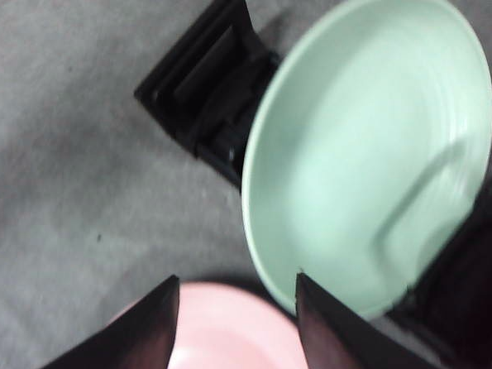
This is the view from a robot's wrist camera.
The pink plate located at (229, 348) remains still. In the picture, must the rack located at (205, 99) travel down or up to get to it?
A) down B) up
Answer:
A
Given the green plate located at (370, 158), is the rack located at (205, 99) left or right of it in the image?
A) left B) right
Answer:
A
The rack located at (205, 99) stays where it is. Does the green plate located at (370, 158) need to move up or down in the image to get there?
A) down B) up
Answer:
B
